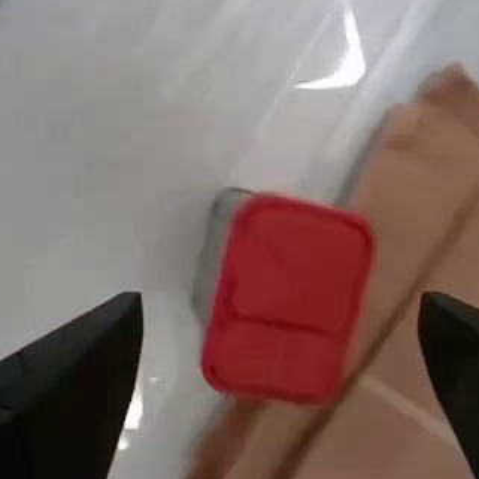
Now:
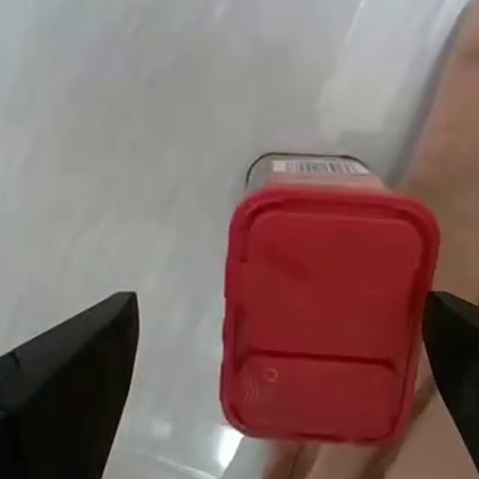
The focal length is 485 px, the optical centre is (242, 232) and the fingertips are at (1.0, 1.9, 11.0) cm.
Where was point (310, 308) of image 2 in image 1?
[285, 284]
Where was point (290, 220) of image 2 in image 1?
[279, 219]
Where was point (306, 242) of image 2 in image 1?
[288, 233]
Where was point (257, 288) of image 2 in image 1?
[249, 267]
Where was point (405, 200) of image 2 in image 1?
[357, 216]
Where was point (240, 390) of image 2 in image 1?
[222, 349]
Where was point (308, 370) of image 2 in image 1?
[277, 333]
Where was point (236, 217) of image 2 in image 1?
[239, 212]
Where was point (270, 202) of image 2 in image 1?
[267, 204]
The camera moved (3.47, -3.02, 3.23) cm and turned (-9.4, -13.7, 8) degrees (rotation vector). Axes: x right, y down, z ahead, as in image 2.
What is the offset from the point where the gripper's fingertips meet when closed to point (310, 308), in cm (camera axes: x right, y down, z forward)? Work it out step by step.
Same point in image 1: (285, 284)
Lens distortion: small
With the camera's turn undone = (285, 284) rotated by (9.4, 13.7, -8) degrees = (408, 189)
Shift in y = 189 − 308 = -119 px
Pixels from centre = 189 − 232 = -43 px
Depth = (focal length × move down − pixels from centre × move ahead) ÷ shift = (485 × (-3.02) − (-43) × 3.23) ÷ (-119) = (-1464.7 − (-138.89)) ÷ (-119) = -1325.81 ÷ (-119) = 11.1 cm
Right of the camera = (x − centre x) × depth ÷ focal length = (310 − 242) × 11.1 ÷ 485 = 1.6 cm
Down from the camera = (y − centre y) × depth ÷ focal length = (308 − 232) × 11.1 ÷ 485 = 1.7 cm
From the fingertips = (right, down, depth) − fingertips = (1.6, 1.7, 11.1) − (1.0, 1.9, 11.0) = (0.6, -0.2, 0.1) cm
Between the fingers? yes
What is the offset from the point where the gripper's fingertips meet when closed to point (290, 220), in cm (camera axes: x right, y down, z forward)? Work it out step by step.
Same point in image 1: (279, 219)
Lens distortion: small
With the camera's turn undone = (279, 219) rotated by (9.4, 13.7, -8) degrees = (394, 122)
Shift in x = 394 − 290 = 104 px
Pixels from centre = 394 − 242 = 152 px
Depth = (focal length × move right − pixels from centre × move ahead) ÷ shift = (485 × 3.47 − 152 × 3.23) ÷ 104 = (1682.95 − 490.96) ÷ 104 = 1191.99 ÷ 104 = 11.5 cm
Right of the camera = (x − centre x) × depth ÷ focal length = (290 − 242) × 11.5 ÷ 485 = 1.1 cm
Down from the camera = (y − centre y) × depth ÷ focal length = (220 − 232) × 11.5 ÷ 485 = -0.3 cm
From the fingertips = (right, down, depth) − fingertips = (1.1, -0.3, 11.5) − (1.0, 1.9, 11.0) = (0.1, -2.2, 0.5) cm
Between the fingers? no
